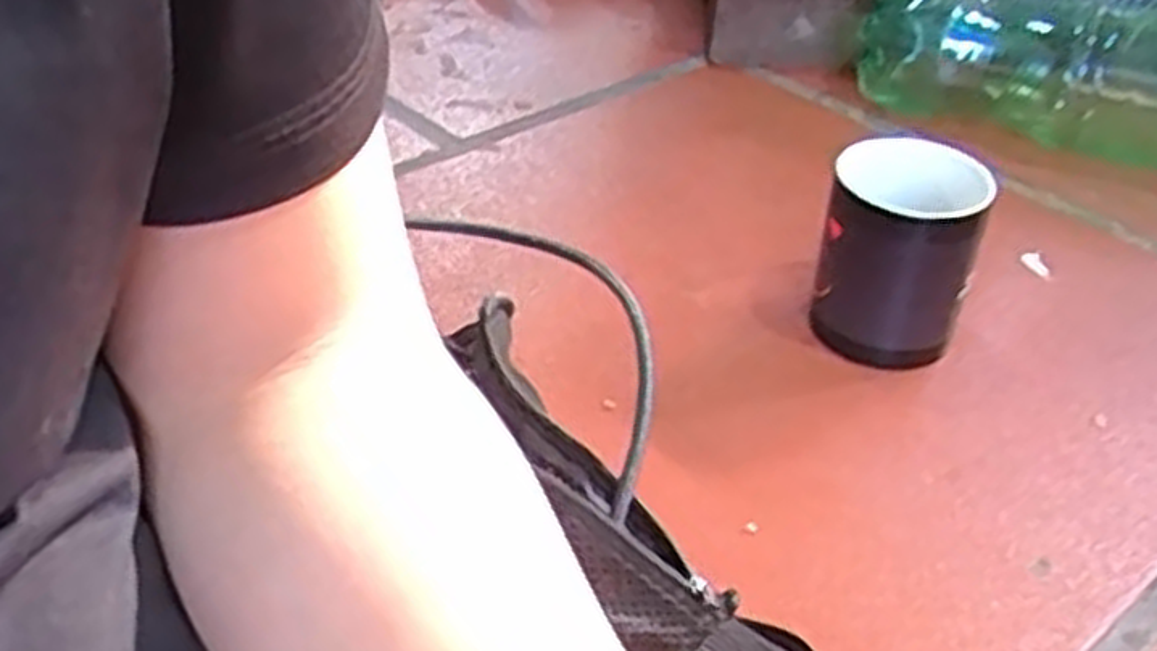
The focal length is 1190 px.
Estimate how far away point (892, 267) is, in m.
0.585
